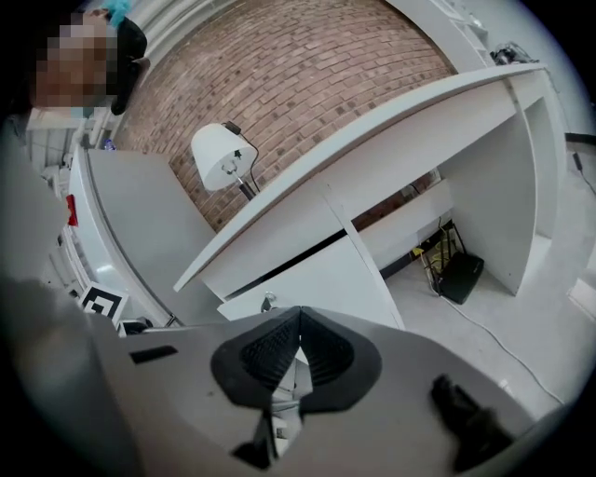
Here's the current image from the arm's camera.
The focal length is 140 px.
(1) Less than 0.1 m from the camera: is that where point column 310, row 196 is?
Solution: No.
(2) Calculate the distance from point column 360, row 148 to point column 211, row 124. In m, please.
Solution: About 0.504 m.
(3) Depth to point column 211, row 124, please. In m, please.
Solution: About 0.350 m.
(4) From the camera, how far is point column 262, row 243? In m, please.
Solution: About 0.210 m.
(5) the depth at point column 360, row 148? In m, please.
Solution: About 0.149 m.
(6) Not the pixel distance, the real one: how far is point column 362, row 201 from point column 361, row 275? In m, please.
Solution: About 0.102 m.
(7) Please tell me whether point column 362, row 201 or point column 402, row 231 is farther from the camera.
Solution: Point column 402, row 231.
